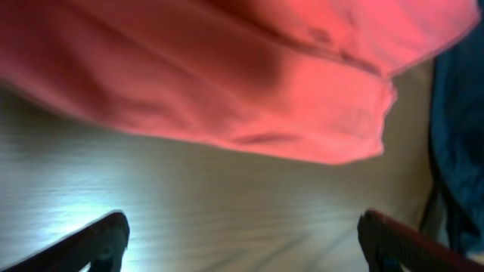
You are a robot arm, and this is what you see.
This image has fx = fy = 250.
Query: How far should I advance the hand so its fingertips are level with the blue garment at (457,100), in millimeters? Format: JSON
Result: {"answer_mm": 271}
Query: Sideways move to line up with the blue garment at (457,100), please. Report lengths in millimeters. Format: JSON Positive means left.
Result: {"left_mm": -312}
